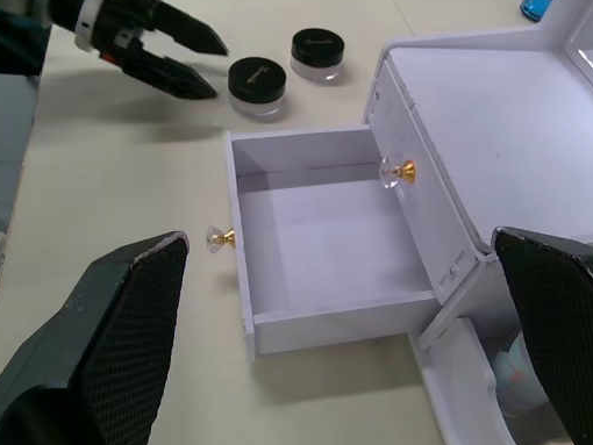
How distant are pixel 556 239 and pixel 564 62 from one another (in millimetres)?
264

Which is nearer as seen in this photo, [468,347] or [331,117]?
[468,347]

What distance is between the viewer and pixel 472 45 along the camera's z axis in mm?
288

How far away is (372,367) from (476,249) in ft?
0.397

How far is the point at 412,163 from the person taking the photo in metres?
0.253

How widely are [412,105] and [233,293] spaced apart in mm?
164

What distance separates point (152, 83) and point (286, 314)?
239mm

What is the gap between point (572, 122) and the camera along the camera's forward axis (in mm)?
257

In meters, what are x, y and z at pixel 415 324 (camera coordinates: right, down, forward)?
(0.073, 0.062, 0.279)

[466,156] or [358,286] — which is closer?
[466,156]

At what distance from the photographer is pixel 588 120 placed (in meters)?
0.259

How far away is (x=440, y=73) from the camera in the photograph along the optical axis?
10.70 inches

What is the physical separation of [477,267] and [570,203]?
0.062 metres

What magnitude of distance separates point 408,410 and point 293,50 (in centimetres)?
33.3

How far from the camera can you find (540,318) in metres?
0.086

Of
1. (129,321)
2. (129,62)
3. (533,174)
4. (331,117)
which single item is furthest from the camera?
(331,117)

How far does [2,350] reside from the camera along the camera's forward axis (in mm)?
269

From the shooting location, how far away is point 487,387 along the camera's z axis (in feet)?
0.745

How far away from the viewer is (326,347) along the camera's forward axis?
0.293 m

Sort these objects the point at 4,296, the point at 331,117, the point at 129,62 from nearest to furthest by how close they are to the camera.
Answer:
the point at 4,296 < the point at 129,62 < the point at 331,117

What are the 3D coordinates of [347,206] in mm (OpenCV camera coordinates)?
(38, -12, 345)

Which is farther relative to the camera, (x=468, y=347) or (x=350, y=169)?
(x=350, y=169)

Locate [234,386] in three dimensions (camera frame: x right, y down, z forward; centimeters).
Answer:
(-3.6, 9.6, 27.2)
